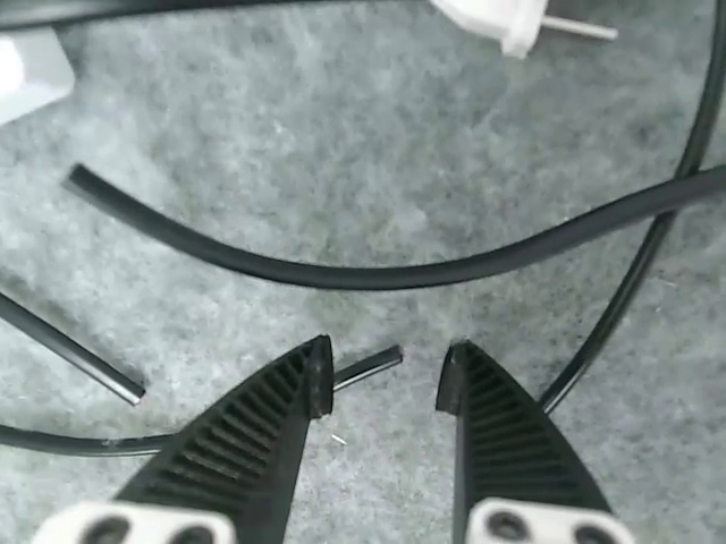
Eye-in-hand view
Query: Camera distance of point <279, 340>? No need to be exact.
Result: 5 in
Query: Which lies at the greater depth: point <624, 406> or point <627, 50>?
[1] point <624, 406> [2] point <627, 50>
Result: 1
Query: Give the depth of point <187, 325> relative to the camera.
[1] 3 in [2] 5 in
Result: 2
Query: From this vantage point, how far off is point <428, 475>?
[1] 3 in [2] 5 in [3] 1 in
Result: 2
